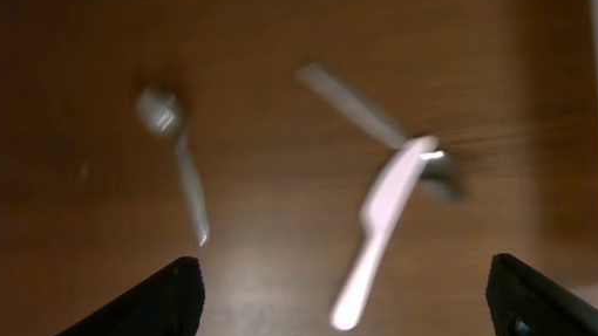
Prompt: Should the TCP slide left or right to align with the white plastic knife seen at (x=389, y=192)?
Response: Right, as far as I can tell.

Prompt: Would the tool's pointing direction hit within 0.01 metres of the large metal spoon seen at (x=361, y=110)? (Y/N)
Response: N

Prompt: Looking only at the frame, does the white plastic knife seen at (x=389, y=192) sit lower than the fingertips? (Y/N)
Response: N.

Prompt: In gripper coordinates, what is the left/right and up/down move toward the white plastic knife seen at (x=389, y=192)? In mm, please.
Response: Move the gripper 30 millimetres right and 83 millimetres down.

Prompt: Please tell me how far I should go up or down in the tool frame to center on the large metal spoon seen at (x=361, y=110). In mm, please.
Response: The up/down offset of the large metal spoon seen at (x=361, y=110) from the tool axis, in the tool frame, is 25 millimetres down.

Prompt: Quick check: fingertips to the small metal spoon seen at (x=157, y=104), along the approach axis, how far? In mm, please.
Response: Something like 194 millimetres.

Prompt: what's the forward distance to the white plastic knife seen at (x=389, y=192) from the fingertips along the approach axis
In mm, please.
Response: 162 millimetres from the fingertips.

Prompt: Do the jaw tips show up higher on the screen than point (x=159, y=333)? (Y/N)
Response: Y.

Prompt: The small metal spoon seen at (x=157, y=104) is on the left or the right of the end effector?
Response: Should be left.

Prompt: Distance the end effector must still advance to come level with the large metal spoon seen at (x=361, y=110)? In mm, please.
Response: 176 millimetres from the fingertips.

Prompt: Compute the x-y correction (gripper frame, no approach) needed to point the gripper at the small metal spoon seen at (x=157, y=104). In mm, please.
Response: The sideways and vertical offset from the gripper's axis to the small metal spoon seen at (x=157, y=104) is 142 millimetres left and 27 millimetres down.

